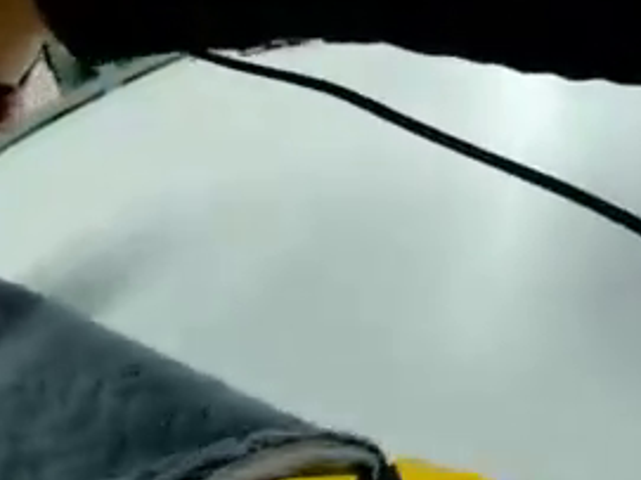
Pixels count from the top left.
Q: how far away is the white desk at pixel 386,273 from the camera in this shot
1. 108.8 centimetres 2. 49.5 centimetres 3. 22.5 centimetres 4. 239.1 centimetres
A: 3.
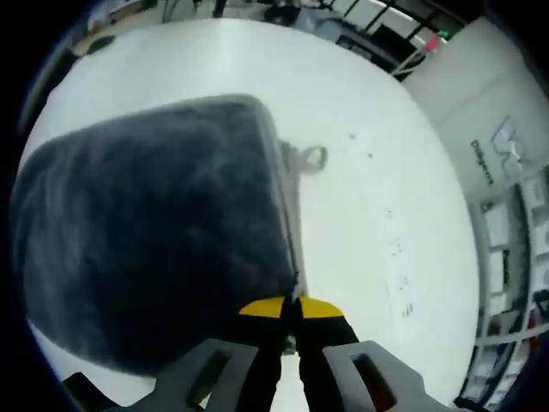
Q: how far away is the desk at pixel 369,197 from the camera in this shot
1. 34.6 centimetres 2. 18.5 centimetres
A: 2.
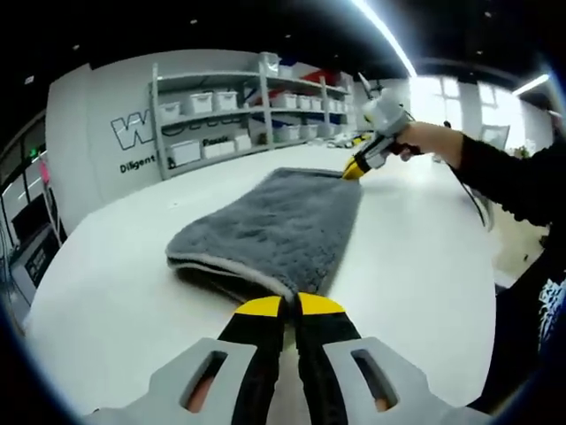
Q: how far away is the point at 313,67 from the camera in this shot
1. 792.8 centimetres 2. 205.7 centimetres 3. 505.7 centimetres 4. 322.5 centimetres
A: 4.
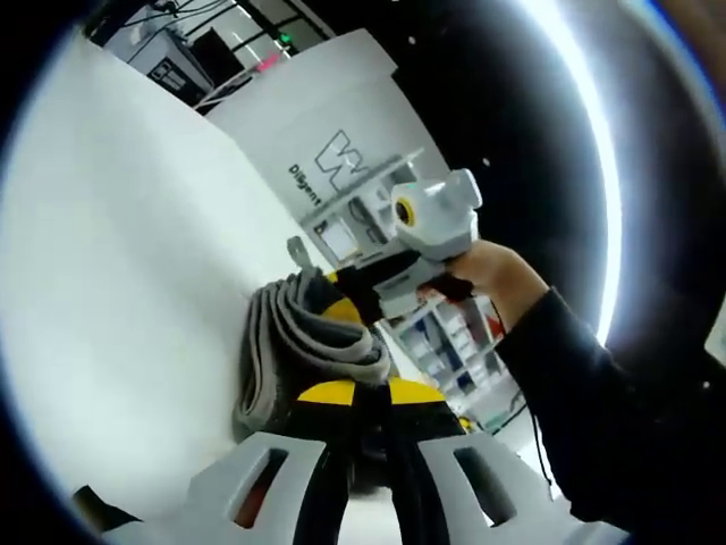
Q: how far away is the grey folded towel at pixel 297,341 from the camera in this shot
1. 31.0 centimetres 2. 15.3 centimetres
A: 2.
